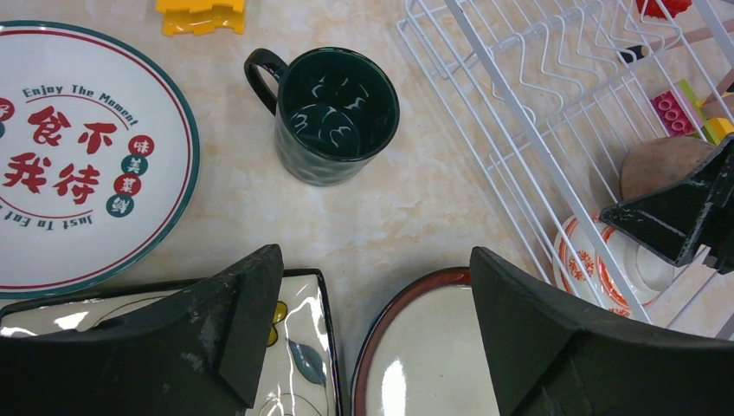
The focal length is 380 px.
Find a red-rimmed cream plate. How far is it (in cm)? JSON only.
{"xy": [100, 138], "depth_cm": 28.6}
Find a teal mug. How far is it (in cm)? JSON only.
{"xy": [335, 106], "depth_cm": 33.9}
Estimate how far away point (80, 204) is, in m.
0.272
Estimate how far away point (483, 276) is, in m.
0.129
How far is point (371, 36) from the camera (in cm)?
38.8
